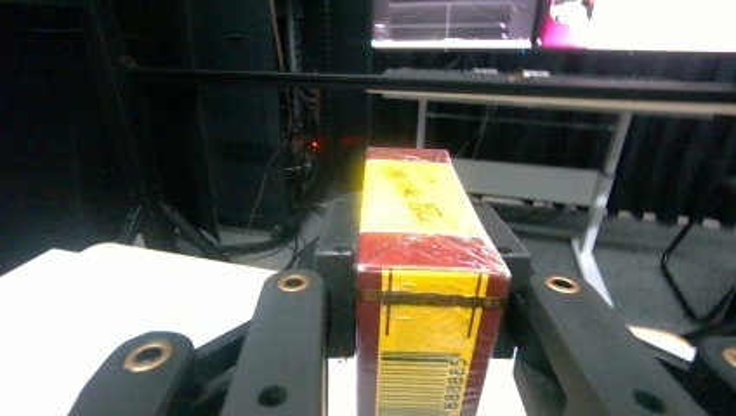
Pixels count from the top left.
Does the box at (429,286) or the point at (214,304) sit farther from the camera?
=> The point at (214,304).
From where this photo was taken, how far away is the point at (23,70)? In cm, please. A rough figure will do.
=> 105 cm.
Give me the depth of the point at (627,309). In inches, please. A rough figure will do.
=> 57 in.
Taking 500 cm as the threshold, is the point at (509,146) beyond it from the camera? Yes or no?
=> No.
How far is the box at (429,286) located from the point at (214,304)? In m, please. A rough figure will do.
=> 0.42 m.
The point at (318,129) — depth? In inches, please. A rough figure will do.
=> 84 in.
